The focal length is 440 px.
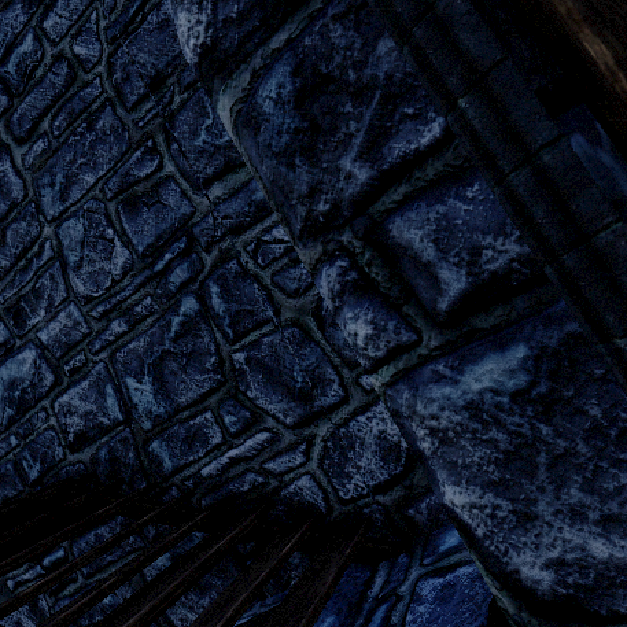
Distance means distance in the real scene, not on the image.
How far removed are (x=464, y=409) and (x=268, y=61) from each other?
1.27 meters

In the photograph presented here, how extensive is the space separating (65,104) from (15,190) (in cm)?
99

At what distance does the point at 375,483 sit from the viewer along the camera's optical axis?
306 centimetres

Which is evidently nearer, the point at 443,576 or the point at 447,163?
the point at 447,163

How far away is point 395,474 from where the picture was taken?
9.83 feet

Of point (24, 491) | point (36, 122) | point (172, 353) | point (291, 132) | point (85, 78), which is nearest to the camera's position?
point (291, 132)

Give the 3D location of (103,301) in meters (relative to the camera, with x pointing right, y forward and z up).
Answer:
(-1.86, 4.07, 0.10)

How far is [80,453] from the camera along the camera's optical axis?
14.1 ft

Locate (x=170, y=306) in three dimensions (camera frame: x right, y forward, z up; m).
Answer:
(-1.18, 3.76, 0.05)

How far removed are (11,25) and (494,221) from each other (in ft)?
17.1

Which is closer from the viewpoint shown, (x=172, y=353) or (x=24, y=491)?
(x=172, y=353)

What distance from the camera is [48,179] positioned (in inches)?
169

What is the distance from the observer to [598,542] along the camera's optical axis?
3.66 ft

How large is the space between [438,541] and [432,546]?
0.06 m

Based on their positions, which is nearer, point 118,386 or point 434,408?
point 434,408

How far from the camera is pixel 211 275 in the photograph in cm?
357

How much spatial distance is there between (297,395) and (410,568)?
1.36 metres

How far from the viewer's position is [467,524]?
1296mm

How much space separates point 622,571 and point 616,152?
106 centimetres

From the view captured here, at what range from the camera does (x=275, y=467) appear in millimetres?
3400

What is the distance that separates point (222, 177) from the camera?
137 inches

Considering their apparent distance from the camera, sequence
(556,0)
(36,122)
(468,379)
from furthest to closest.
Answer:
(36,122) → (468,379) → (556,0)

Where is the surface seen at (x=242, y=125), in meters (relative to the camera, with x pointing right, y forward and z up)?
(-0.24, 1.55, 0.65)
